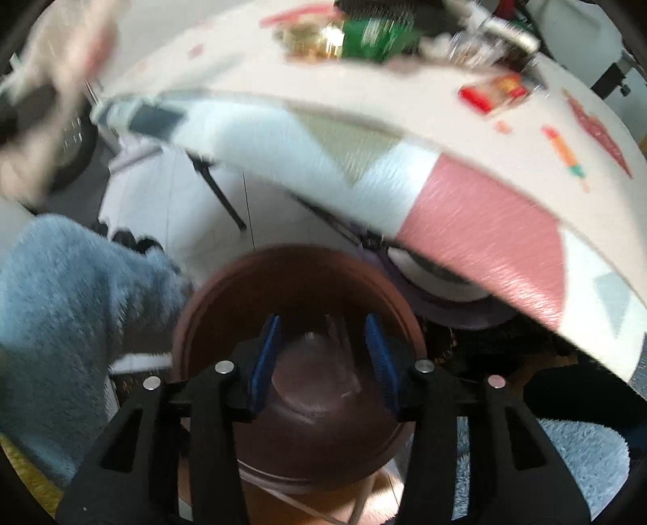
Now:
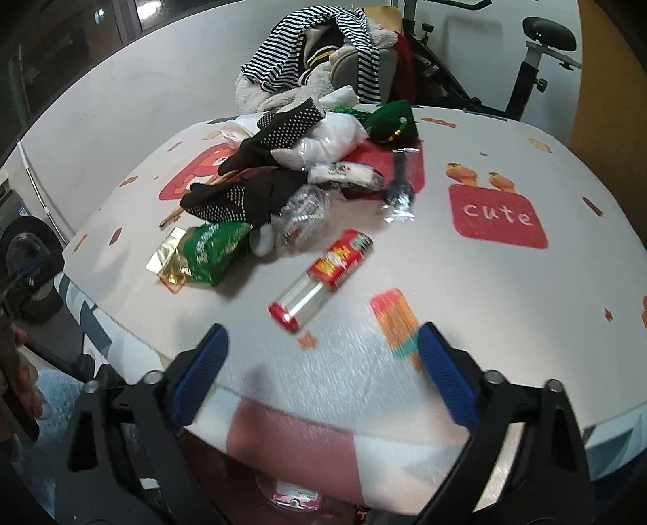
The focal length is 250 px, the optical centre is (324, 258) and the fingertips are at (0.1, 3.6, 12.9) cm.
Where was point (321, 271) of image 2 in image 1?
[503, 85]
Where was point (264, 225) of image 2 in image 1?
[440, 35]
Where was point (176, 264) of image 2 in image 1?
[324, 41]
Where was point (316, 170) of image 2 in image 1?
[489, 22]
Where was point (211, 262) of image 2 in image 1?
[384, 42]
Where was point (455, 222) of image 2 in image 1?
[576, 119]
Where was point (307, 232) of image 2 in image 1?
[481, 58]
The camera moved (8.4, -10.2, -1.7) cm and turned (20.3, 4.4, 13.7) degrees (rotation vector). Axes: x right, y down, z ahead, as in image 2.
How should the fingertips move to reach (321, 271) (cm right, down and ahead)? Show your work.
Match in image 1: (503, 85)
Lens distortion: too large to triangulate
Depth by eye ≈ 16.1 cm
Right of the camera = (x - centre x) × depth / focal length = (321 - 324) × 16.1 / 250 = -0.2 cm
Down from the camera = (y - centre y) × depth / focal length = (271 - 258) × 16.1 / 250 = 0.8 cm
From the fingertips = (right, down, depth) - fingertips = (-0.2, 0.8, 16.1) - (0.1, 3.6, 12.9) = (-0.3, -2.8, 3.2) cm
Would closing now pinch that exact spot? no
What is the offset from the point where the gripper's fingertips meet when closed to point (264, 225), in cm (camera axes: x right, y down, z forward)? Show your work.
Match in image 1: (440, 35)
Lens distortion: too large to triangulate
Depth by eye ≈ 18.5 cm
Right of the camera = (x - centre x) × depth / focal length = (264 - 324) × 18.5 / 250 = -4.4 cm
Down from the camera = (y - centre y) × depth / focal length = (225 - 258) × 18.5 / 250 = -2.4 cm
From the fingertips = (right, down, depth) - fingertips = (-4.4, -2.4, 18.5) - (0.1, 3.6, 12.9) = (-4.5, -6.0, 5.6) cm
Would closing now pinch that exact spot? no
